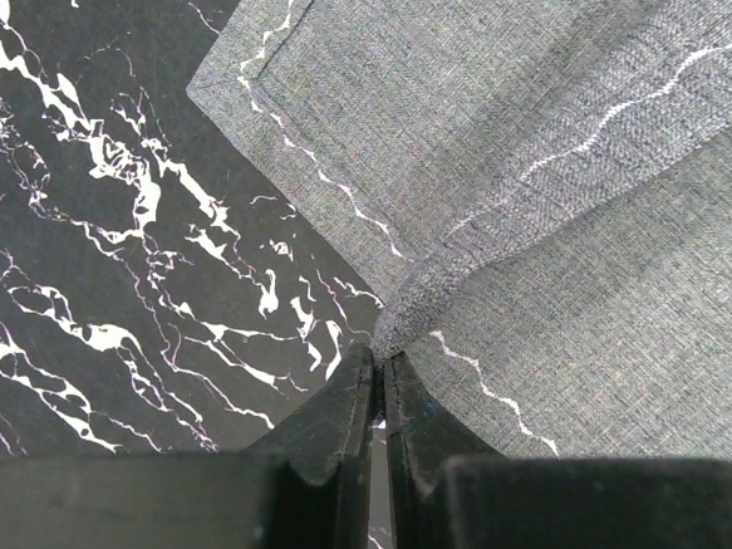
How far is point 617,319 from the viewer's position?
210 mm

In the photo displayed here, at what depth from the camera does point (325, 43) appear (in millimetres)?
227

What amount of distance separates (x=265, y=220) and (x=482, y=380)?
0.396ft

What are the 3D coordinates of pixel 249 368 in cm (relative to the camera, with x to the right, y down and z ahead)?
(-5.7, 4.7, 27.0)

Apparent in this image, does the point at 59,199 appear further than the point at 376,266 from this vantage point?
Yes

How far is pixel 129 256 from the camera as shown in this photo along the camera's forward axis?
0.916ft

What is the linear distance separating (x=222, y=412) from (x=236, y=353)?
0.114 ft

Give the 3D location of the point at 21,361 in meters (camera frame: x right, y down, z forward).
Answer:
(-0.199, 0.050, 0.318)

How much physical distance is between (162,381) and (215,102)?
5.71 inches

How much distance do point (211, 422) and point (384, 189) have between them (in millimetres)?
153

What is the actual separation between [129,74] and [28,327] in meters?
0.156

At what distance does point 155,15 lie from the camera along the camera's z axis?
9.82 inches

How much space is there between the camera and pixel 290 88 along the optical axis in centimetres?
23.5

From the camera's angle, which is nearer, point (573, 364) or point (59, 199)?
point (573, 364)

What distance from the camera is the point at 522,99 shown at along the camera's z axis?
8.14 inches

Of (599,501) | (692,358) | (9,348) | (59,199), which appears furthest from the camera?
(9,348)

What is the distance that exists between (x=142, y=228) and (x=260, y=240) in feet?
0.215

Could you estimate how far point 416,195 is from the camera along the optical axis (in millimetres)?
227

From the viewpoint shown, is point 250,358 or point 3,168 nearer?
point 250,358

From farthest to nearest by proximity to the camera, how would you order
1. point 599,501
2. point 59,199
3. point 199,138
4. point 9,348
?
point 9,348, point 59,199, point 199,138, point 599,501

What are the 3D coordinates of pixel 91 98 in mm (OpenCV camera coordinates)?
(-133, -85, 269)

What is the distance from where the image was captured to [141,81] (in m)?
0.258

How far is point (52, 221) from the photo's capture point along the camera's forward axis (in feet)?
0.954
